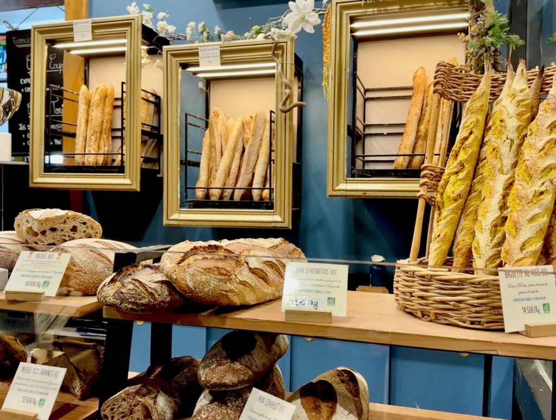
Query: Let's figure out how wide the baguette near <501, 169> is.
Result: 0.06 meters.
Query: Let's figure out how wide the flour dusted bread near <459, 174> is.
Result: 0.06 meters.
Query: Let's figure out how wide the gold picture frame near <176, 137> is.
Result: 0.54 meters.
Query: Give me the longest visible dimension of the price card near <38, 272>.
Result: 0.15 meters.
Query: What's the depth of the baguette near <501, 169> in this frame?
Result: 1.66 meters.
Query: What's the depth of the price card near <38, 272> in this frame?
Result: 1.78 meters.
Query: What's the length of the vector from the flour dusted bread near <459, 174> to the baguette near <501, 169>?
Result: 0.10 meters.
